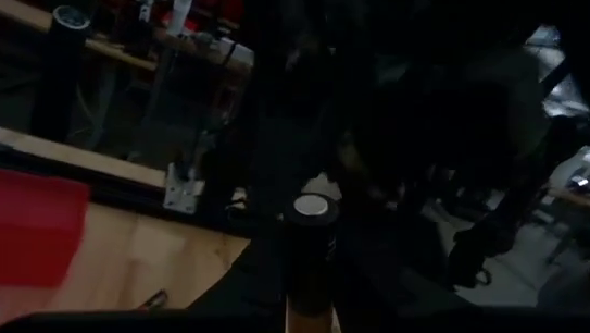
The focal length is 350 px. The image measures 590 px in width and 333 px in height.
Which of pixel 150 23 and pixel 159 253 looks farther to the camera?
pixel 150 23

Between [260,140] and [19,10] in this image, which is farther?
[19,10]

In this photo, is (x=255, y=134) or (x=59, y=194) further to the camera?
(x=59, y=194)

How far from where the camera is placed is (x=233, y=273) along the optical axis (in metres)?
0.07

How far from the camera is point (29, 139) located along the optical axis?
0.61 metres

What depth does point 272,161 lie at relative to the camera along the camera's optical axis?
0.17m

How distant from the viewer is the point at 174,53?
2.49 meters

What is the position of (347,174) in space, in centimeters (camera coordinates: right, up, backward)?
(2.4, -0.4, -16.8)

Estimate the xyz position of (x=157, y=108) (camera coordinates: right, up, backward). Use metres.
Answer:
(-1.134, 0.476, -2.841)

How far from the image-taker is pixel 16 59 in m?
3.07

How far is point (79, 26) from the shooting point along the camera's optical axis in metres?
1.33

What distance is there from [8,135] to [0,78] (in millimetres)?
3163

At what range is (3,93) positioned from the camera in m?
2.76

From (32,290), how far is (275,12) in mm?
373

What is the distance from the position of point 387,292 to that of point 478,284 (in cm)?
90.5

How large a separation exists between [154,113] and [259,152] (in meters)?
2.94

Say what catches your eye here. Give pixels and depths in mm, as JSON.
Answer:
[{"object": "battery", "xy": [310, 263], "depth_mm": 85}]

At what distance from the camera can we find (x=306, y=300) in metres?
0.09
